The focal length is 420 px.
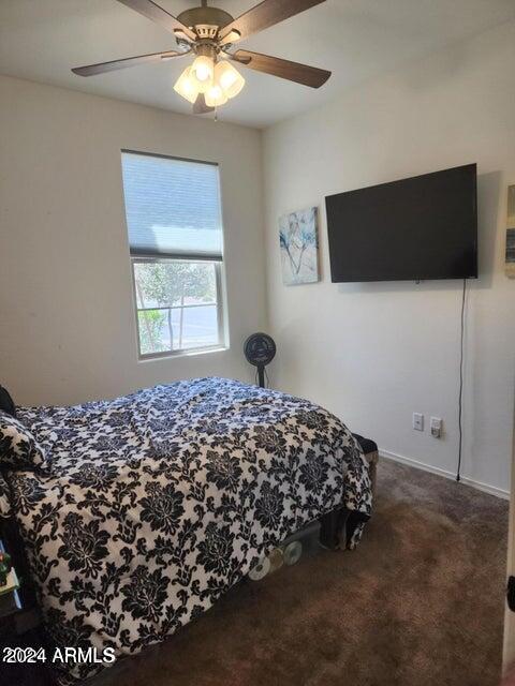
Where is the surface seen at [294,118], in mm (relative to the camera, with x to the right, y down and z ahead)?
(317, -1926, 3588)

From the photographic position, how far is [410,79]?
9.01 ft

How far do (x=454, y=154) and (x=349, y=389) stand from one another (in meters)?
1.85

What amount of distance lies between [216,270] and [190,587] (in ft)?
8.93

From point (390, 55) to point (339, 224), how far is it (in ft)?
3.54

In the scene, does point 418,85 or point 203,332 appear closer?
point 418,85

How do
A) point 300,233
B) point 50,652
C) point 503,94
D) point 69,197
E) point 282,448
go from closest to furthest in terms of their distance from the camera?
point 50,652 < point 282,448 < point 503,94 < point 69,197 < point 300,233

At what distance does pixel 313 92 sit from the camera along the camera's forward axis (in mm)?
3129

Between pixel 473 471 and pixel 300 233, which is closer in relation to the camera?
pixel 473 471

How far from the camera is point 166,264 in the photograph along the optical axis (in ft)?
11.5

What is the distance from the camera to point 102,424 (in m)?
2.24

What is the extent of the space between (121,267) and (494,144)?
103 inches

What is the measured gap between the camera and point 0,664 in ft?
4.18

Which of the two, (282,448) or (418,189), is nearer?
(282,448)

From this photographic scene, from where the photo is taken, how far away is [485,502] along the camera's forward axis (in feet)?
8.34

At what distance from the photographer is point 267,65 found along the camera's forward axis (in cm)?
199

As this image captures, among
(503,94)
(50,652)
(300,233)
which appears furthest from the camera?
(300,233)

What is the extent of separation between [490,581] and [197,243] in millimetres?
3045

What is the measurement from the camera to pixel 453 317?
2721 millimetres

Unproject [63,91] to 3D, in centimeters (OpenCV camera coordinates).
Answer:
(-133, -173, 288)

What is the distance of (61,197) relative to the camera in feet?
9.64

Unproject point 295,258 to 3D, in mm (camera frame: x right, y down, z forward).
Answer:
(341, -753, 3744)

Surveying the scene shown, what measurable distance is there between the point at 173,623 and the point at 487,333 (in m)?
2.28
